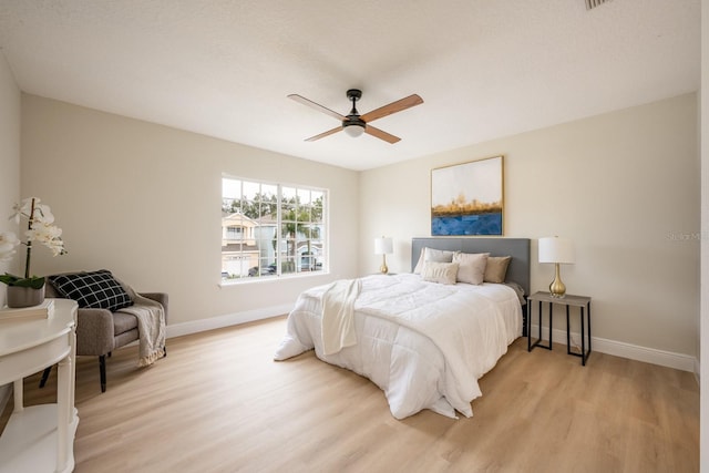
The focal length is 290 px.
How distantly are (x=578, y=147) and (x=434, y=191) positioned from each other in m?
1.81

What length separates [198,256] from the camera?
12.4 feet

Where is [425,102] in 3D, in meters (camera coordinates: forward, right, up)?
(2.87, 0.70, 1.31)

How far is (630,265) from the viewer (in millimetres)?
2975

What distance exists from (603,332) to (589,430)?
1.72 metres

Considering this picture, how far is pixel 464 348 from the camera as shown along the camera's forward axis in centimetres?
223

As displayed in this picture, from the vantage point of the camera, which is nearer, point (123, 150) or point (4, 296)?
point (4, 296)

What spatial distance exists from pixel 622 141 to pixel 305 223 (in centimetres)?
423

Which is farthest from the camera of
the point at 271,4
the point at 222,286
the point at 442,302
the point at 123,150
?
the point at 222,286

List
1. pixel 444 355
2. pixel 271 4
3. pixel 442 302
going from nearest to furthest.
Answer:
pixel 271 4 < pixel 444 355 < pixel 442 302

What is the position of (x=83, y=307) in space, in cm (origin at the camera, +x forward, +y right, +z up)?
(253, -234, -61)

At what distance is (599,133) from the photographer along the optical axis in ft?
10.3

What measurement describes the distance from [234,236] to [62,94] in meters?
2.22

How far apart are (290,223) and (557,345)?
3.98 m

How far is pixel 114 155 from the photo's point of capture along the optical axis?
318 centimetres

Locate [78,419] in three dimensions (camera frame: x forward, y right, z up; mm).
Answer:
(1906, -1799, -1189)

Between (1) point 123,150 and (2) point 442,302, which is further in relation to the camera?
(1) point 123,150

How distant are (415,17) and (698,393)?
3.52 metres

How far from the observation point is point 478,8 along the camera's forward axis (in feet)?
5.57

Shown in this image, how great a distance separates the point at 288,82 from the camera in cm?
250

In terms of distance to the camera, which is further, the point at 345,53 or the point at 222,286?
the point at 222,286

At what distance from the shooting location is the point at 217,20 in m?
1.82

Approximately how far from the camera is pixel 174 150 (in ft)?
11.8
